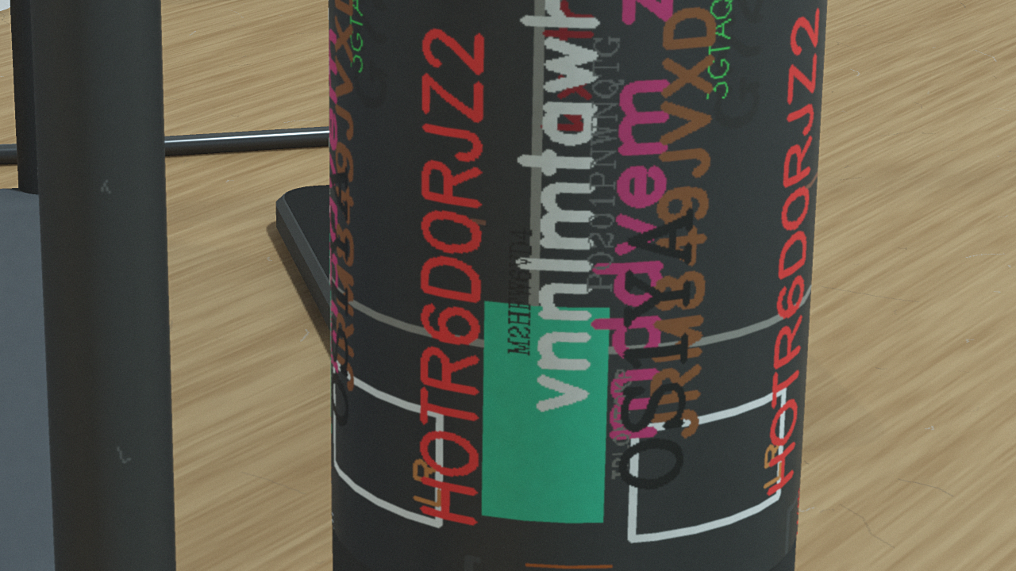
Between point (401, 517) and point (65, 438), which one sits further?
point (401, 517)

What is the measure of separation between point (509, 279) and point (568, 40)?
29 millimetres

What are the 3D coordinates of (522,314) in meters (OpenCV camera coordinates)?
(0.002, 0.003, 0.294)

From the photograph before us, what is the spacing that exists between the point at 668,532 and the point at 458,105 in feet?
0.188

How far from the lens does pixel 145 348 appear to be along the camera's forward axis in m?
0.267

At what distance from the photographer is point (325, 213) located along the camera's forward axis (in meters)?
0.567

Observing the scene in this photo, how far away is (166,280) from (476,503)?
5.4 centimetres

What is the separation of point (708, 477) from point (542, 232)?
0.123 feet

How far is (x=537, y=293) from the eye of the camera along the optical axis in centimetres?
29.3

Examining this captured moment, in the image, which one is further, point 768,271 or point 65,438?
point 768,271

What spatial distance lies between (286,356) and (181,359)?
0.80 inches

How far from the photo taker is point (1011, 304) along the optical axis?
541 millimetres

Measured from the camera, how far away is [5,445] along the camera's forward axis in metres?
0.438

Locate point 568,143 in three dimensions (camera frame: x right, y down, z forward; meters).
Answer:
(0.007, -0.016, 0.287)

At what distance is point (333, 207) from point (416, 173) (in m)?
0.021

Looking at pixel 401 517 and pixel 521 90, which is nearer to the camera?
pixel 521 90

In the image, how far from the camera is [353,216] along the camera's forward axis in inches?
12.03

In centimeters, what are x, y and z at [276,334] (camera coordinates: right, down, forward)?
(-4.6, 1.0, 51.6)

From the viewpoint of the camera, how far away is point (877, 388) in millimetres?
492

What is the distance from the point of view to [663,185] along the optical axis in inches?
11.42

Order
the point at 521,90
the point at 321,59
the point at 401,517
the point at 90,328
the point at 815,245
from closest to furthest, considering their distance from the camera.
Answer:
the point at 90,328 → the point at 521,90 → the point at 401,517 → the point at 815,245 → the point at 321,59

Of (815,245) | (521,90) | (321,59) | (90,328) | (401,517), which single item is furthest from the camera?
(321,59)

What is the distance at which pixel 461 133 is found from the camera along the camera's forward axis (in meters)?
0.290
